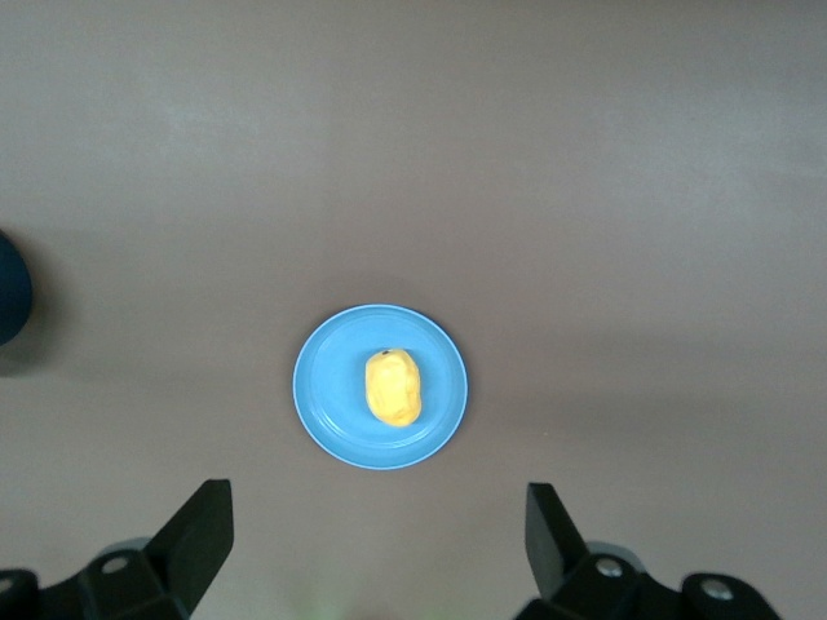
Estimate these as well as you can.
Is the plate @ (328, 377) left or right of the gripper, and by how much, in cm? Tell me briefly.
About 9 cm to the left, I think.
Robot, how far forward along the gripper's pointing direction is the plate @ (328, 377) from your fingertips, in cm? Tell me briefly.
42 cm ahead.
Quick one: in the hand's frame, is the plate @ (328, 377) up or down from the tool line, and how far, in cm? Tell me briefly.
You'd move 7 cm down.
